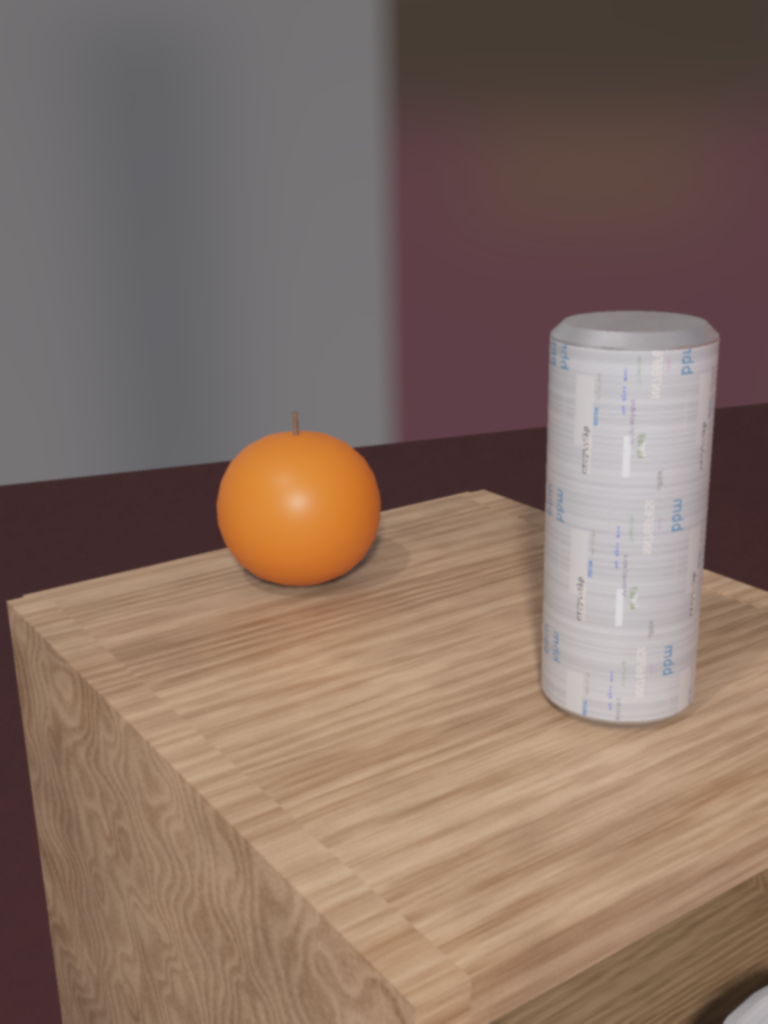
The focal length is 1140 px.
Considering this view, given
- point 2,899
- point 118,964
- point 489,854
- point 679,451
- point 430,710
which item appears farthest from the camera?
point 2,899

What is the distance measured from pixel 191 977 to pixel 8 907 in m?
1.936

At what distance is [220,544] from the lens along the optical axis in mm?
4027

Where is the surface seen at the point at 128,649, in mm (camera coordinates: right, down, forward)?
(-102, 55, 454)

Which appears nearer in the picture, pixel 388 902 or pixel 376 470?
pixel 388 902

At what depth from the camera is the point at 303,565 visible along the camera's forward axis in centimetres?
48.8

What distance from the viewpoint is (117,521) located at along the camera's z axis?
4297 mm

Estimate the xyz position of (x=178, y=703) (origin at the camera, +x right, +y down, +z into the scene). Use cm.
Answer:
(-7.4, 6.9, 40.9)

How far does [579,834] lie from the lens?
32.8 cm

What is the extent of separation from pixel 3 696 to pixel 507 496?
2204 mm

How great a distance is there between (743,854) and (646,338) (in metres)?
0.154

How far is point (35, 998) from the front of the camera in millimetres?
1899

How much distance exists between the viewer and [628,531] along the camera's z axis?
360mm

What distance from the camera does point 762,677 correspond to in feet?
1.377

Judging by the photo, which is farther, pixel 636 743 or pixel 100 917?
pixel 100 917

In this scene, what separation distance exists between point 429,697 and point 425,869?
10.2 centimetres

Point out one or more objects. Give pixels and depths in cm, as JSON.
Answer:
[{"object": "can", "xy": [626, 513], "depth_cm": 35.8}]

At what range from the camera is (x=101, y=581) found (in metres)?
0.525
